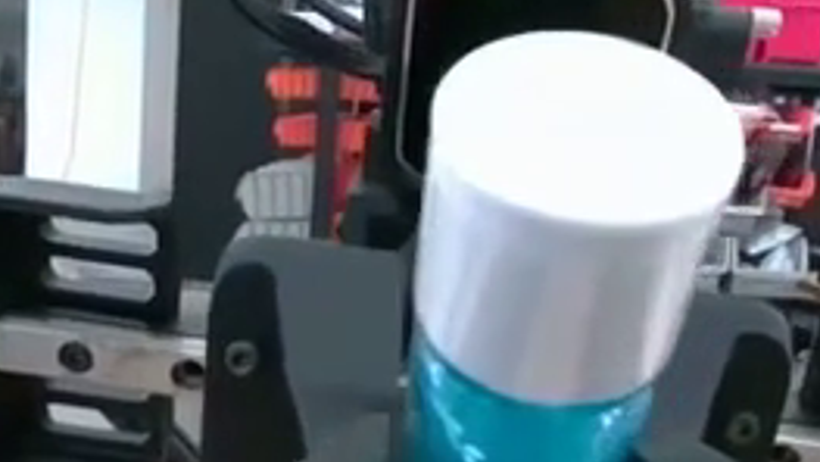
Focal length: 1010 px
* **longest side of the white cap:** 2.7 centimeters.
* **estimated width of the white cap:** 1.9 centimeters.
